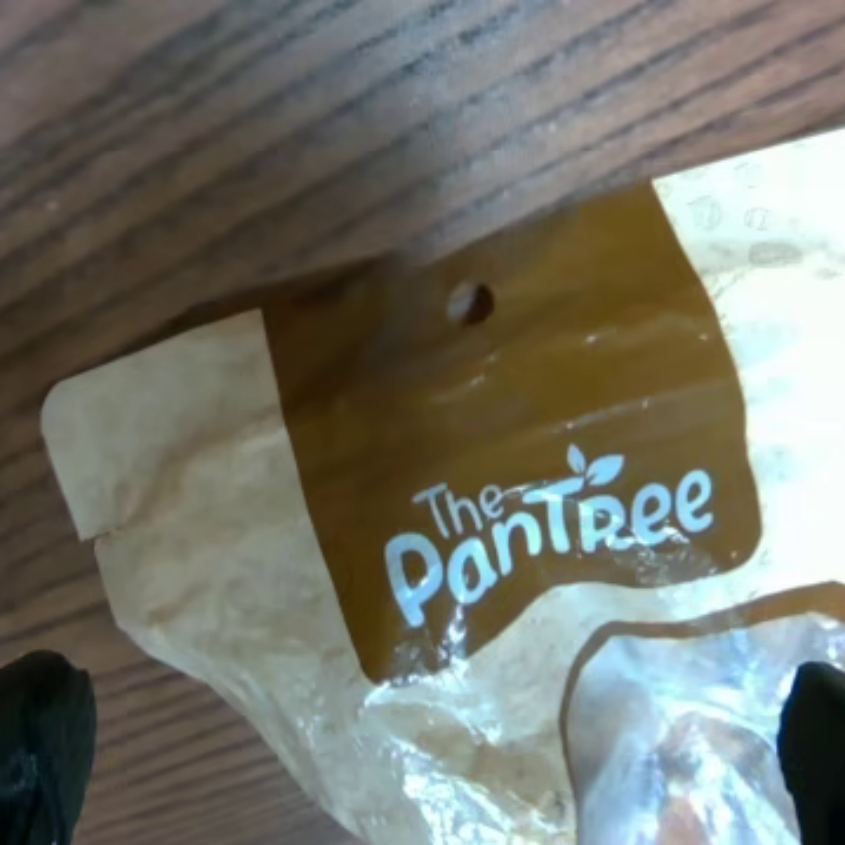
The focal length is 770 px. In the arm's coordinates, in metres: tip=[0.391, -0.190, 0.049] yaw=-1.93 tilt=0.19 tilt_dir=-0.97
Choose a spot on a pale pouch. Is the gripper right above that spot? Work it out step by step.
Pale pouch: at (483, 495)
Spot straight below the gripper: (407, 595)
Error right in the picture: about 0.011 m
Error up in the picture: about 0.015 m
Picture right, in the arm's axes = (cos(yaw), sin(yaw)) = (cos(-1.93), sin(-1.93)) = (-0.352, -0.936)
Picture up, in the arm's axes = (-sin(yaw), cos(yaw)) = (0.936, -0.352)
Move = error right * picture right + error up * picture up = 0.011 * (-0.352, -0.936) + 0.015 * (0.936, -0.352) = (0.010, -0.016) m
Goal = tip + move = (0.391, -0.190) + (0.010, -0.016) = (0.401, -0.206) m
Distance to move = sqrt(0.010^2 + (-0.016)^2) = 0.019 m
Lined up (within 0.02 m)? 0.019 < 0.02, so yes
